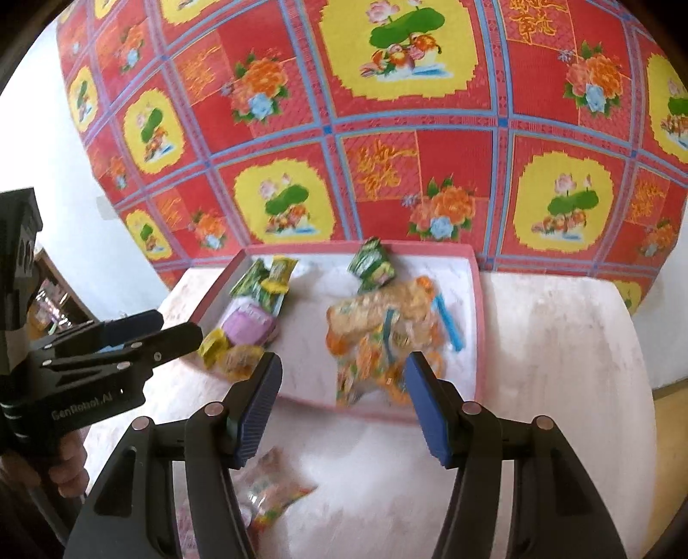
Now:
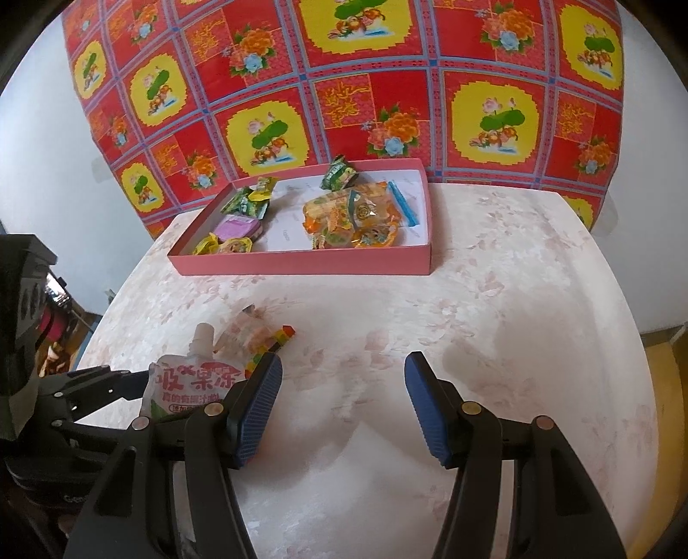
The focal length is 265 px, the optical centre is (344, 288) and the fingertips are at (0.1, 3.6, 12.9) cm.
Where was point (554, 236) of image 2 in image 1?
[607, 358]
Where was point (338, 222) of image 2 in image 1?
[371, 367]
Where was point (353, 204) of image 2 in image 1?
[389, 327]
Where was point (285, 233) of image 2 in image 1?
[305, 342]
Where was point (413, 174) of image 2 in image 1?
[461, 264]
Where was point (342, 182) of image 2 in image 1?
[376, 281]
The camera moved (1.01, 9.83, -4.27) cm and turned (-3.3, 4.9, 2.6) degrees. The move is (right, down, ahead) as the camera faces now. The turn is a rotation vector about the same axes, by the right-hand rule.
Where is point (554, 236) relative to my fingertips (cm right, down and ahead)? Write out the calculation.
Same point in image 1: (607, 358)
Lens distortion: too large to triangulate
Estimated depth ≈ 20.5 cm
Right of the camera ≈ 21.5 cm
Down from the camera ≈ -5.3 cm
From the fingertips = (right, down, depth) - fingertips = (21.5, -5.3, 20.5) - (0.1, 3.6, 12.9) = (21.4, -8.9, 7.6) cm
Between the fingers? no
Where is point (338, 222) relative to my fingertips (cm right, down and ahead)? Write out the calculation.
Same point in image 1: (371, 367)
Lens distortion: small
Without the rotation = (371, 367) rotated by (3.3, -4.9, -2.6) degrees = (351, 349)
Parallax in y = 349 - 222 = 127 px
Pixels from centre = 349 - 288 = 61 px
Depth = (focal length · move down - pixels from centre · move ahead) / parallax = (265 · 9.83 - 61 · (-4.27)) / 127 = (2604.95 - (-260.47)) / 127 = 2865.42 / 127 = 22.6 cm
Right of the camera ≈ -0.5 cm
Down from the camera ≈ -5.8 cm
From the fingertips = (right, down, depth) - fingertips = (-0.5, -5.8, 22.6) - (0.1, 3.6, 12.9) = (-0.6, -9.4, 9.7) cm
Between the fingers? no
